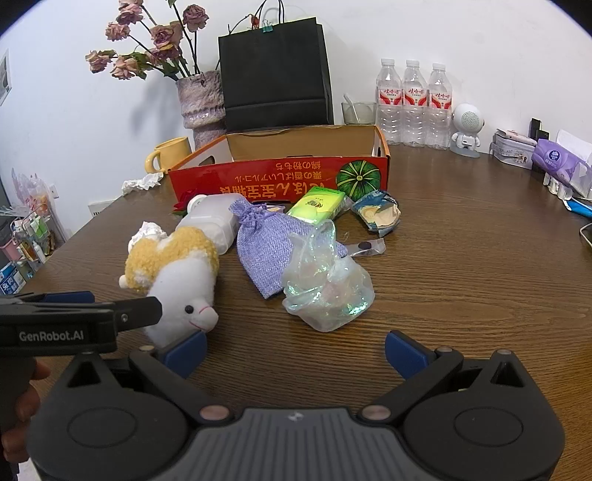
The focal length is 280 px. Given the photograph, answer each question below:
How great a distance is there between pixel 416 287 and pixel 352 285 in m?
0.08

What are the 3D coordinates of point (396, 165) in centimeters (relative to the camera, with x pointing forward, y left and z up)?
(48.9, -19.5, 19.7)

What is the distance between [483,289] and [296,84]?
553mm

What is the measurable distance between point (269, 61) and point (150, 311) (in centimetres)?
60.2

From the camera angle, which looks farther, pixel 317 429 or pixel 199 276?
pixel 199 276

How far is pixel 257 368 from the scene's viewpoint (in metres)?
0.19

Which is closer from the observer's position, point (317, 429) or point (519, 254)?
point (317, 429)

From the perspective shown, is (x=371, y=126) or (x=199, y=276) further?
(x=371, y=126)

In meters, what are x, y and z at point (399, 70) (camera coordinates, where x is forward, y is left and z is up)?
(0.518, -0.254, 0.483)

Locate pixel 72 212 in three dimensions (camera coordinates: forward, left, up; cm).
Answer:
(117.7, 129.9, 31.2)

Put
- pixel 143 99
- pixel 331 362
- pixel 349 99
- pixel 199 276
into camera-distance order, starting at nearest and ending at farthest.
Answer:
pixel 331 362 → pixel 199 276 → pixel 349 99 → pixel 143 99

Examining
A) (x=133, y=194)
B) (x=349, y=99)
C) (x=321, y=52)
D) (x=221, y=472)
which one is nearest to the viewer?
(x=221, y=472)

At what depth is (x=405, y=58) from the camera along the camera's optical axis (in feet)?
1.62

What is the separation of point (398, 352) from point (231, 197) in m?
0.28

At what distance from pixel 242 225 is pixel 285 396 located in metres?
0.19

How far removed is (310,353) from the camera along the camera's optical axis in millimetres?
197

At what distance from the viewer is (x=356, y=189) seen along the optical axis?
350 millimetres

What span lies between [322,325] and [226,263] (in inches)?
5.66

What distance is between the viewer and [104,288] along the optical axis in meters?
0.29

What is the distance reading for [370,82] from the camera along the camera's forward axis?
56.4 cm

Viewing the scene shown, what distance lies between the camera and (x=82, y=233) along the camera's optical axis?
446 millimetres

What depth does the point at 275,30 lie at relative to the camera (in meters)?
0.45

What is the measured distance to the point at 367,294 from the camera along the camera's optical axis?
197 millimetres
